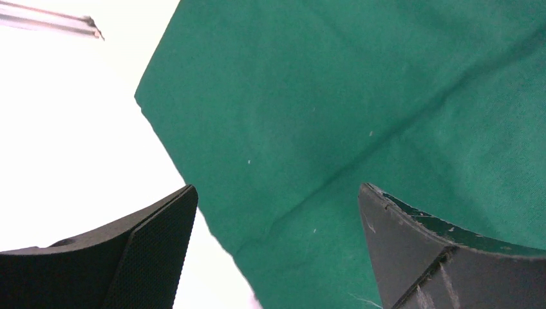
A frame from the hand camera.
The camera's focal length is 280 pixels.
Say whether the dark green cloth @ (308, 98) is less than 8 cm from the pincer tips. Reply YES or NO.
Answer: NO.
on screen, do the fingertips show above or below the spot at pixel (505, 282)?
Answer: Above.
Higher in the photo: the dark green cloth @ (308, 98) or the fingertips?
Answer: The dark green cloth @ (308, 98).
